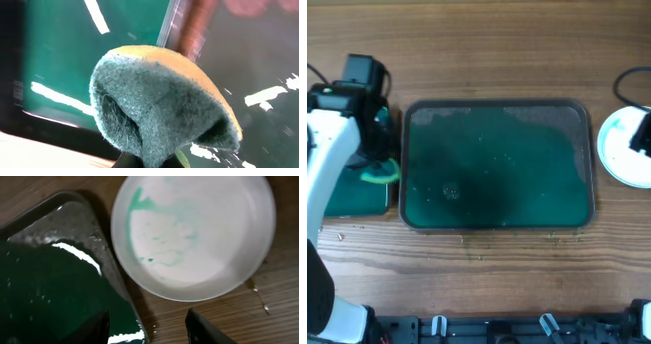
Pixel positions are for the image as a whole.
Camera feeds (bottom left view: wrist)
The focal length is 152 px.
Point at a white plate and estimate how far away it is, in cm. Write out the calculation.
Location: (196, 237)
Edge pixels: (112, 239), (273, 239)
Apparent span = 273 - 112 = 161 px
Real span ≈ 19.5 cm
Distance = focal length * real span / apparent span = 152 * 19.5 / 161 = 18.4 cm
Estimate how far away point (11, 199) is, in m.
0.257
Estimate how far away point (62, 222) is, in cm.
24.3
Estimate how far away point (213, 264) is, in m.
0.204
